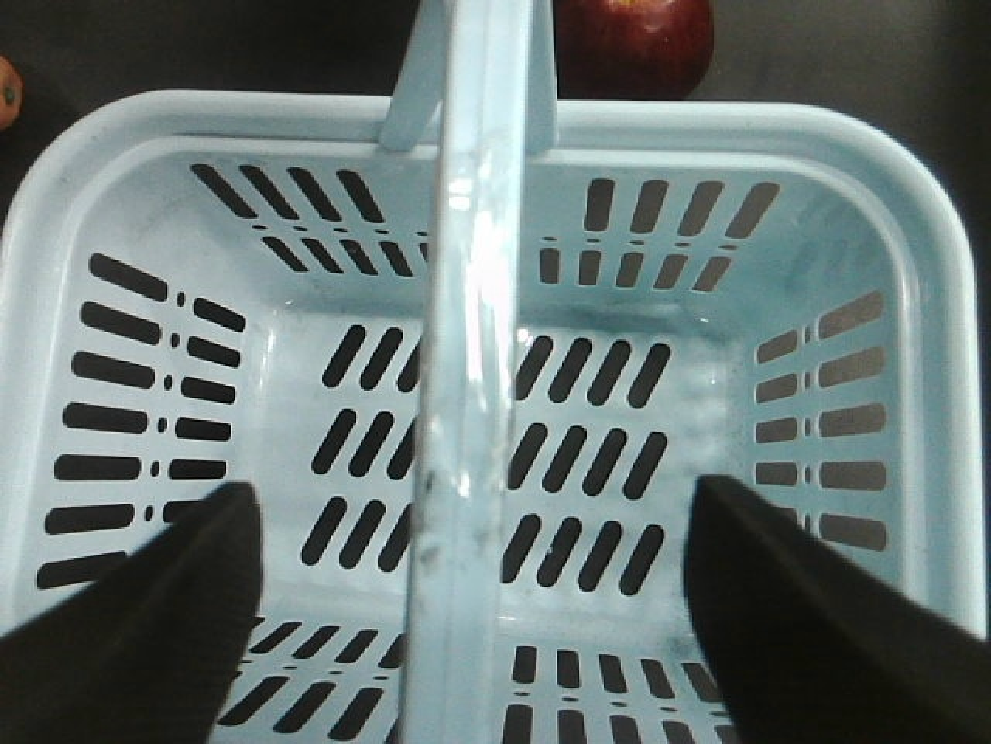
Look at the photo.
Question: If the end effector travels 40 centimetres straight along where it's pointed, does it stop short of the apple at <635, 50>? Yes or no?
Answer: No

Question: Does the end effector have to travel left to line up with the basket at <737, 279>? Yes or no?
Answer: No

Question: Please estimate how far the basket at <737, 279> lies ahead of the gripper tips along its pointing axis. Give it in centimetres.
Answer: 18.1 centimetres more.

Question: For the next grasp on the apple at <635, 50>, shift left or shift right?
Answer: Right, as far as I can tell.

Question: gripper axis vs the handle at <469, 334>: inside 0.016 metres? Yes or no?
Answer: No

